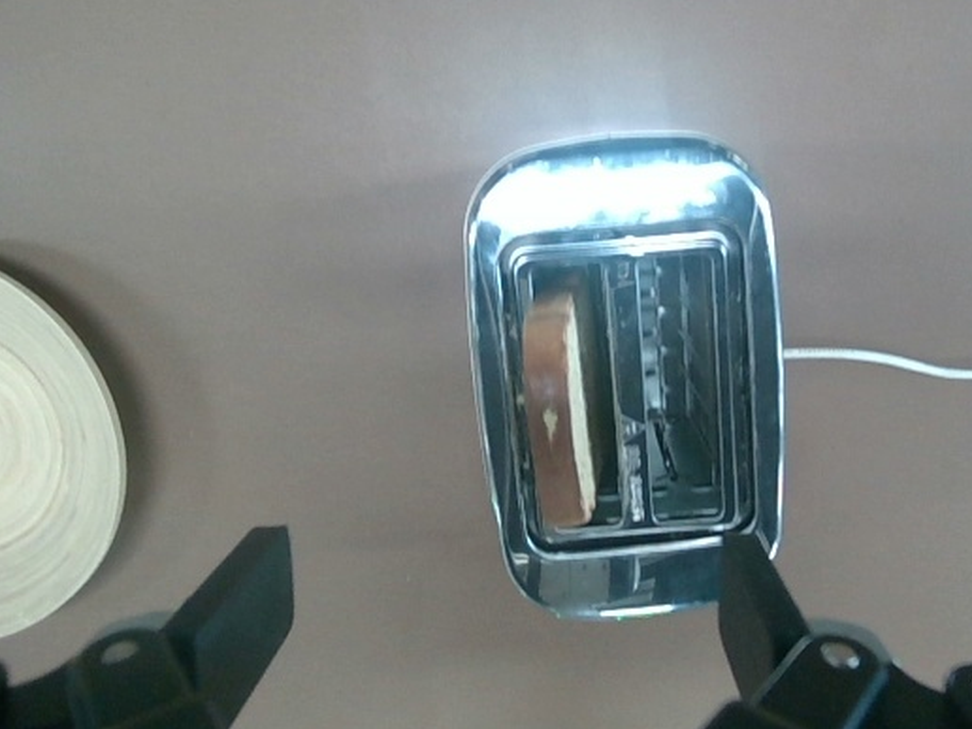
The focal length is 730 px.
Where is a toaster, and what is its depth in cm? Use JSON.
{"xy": [624, 196], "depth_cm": 35.0}
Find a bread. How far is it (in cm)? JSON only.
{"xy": [562, 415], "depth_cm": 31.9}
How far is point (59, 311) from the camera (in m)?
0.549
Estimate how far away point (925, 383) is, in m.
0.555
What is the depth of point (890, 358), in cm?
55.1
